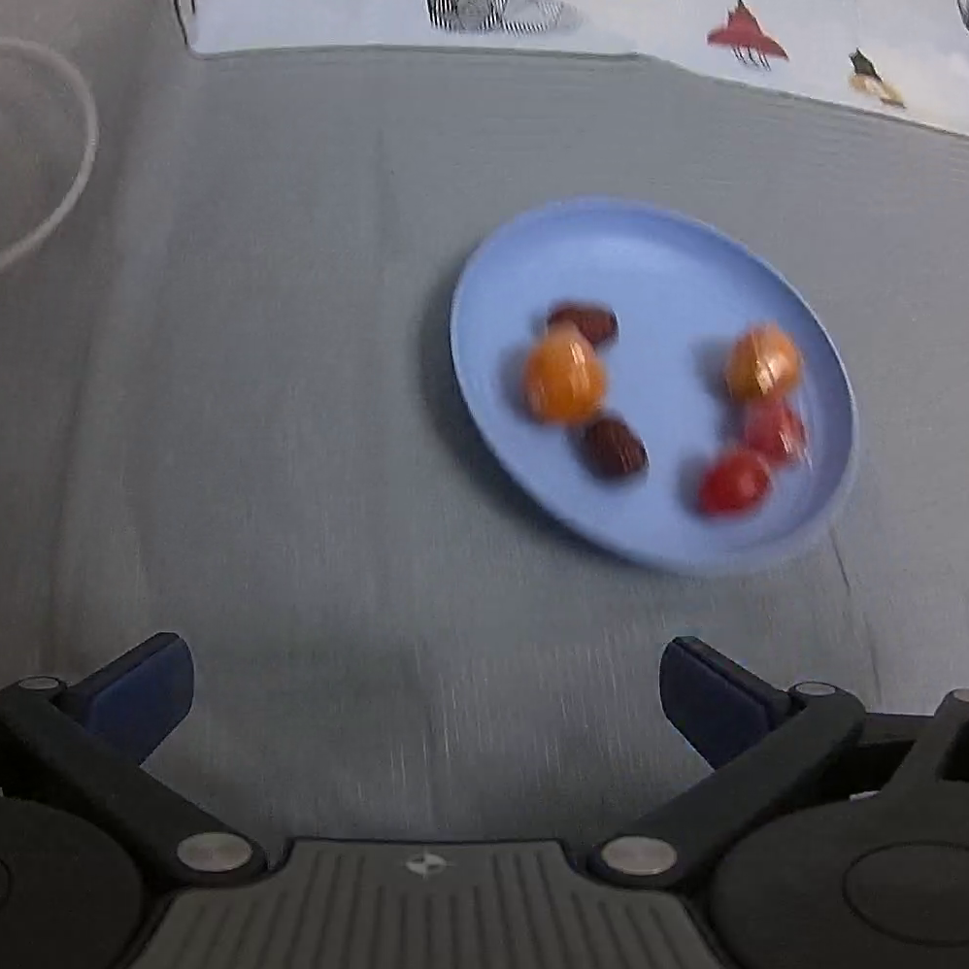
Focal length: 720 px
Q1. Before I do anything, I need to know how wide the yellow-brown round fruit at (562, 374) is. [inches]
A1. 1.5 inches

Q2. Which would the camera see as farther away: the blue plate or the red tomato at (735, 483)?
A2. The blue plate

